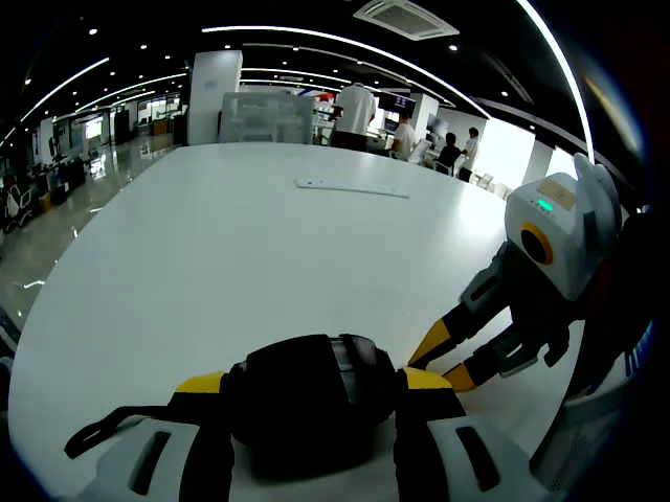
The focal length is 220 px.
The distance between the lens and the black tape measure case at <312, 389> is 0.072 meters.
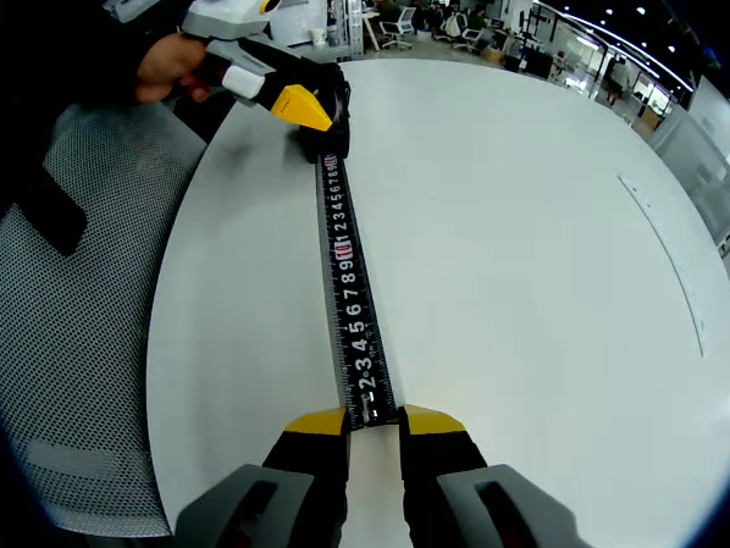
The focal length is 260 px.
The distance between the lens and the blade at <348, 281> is 0.148 meters.
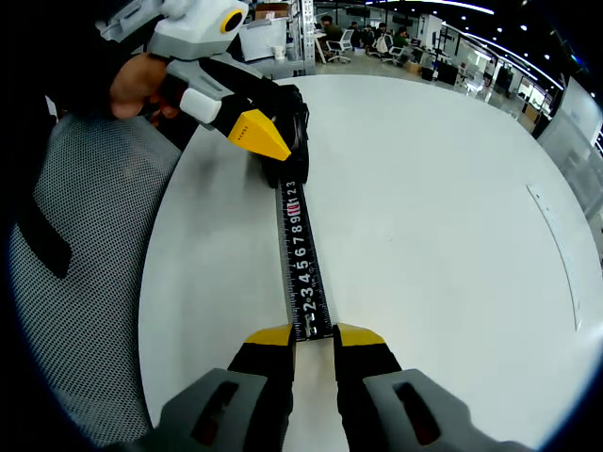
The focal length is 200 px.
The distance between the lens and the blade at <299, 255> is 0.138 meters.
